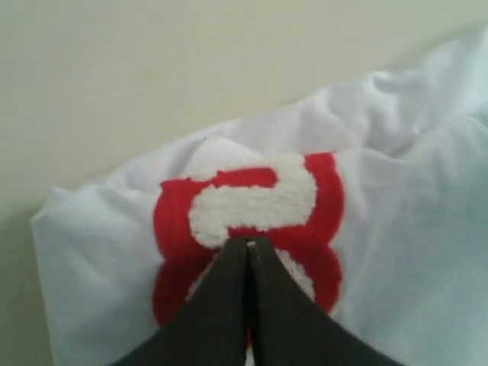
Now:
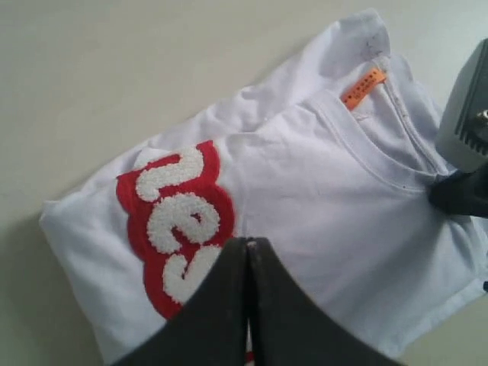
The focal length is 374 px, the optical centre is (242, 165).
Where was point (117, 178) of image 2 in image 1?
[162, 185]
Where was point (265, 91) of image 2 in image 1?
[415, 83]
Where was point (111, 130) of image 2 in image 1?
[166, 102]
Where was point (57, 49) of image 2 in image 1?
out of view
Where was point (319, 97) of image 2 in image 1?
out of view
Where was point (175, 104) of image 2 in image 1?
[265, 80]
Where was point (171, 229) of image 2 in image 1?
hidden
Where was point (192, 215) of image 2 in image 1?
hidden
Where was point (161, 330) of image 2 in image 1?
on the gripper
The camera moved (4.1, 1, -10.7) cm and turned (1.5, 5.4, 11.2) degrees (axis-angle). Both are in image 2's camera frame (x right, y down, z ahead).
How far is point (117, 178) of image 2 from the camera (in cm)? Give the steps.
In image 1: (162, 185)
Lens distortion: small
With the camera's turn undone = (162, 185) rotated by (-1.5, -5.4, -11.2) degrees = (131, 214)
Parallax in y = 214 - 178 = 36 px
Pixels from centre = 214 - 165 = 49 px
Depth = (focal length * move down - pixels from centre * move ahead) / parallax = (374 * 1 - 49 * (-10.7)) / 36 = (374 - (-524.3)) / 36 = 898.3 / 36 = 25.0 cm
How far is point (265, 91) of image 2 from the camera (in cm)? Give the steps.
In image 1: (415, 83)
Lens distortion: small
With the camera's turn undone = (415, 83) rotated by (-1.5, -5.4, -11.2) degrees = (356, 69)
Parallax in x = 356 - 265 = 91 px
Pixels from centre = 356 - 242 = 114 px
Depth = (focal length * move right - pixels from centre * move ahead) / parallax = (374 * 4.1 - 114 * (-10.7)) / 91 = (1533.4 - (-1219.8)) / 91 = 2753.2 / 91 = 30.3 cm
